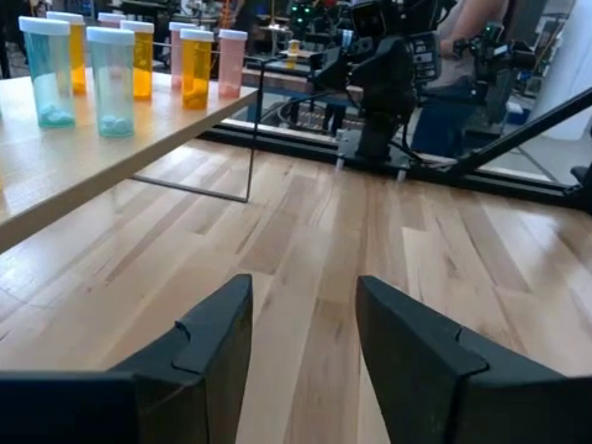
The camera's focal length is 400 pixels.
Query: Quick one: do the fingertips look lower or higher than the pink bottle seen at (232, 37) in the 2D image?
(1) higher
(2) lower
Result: (2)
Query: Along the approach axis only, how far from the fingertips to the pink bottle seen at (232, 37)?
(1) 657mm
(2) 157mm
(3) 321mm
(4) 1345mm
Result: (3)
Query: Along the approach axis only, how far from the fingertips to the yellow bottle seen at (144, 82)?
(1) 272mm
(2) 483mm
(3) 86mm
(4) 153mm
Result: (1)
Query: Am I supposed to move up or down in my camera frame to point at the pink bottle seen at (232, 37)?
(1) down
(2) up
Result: (2)
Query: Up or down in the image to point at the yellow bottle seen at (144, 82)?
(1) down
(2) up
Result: (2)
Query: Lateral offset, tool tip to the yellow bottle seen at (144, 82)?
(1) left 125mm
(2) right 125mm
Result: (1)
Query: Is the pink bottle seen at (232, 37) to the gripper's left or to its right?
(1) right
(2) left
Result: (2)
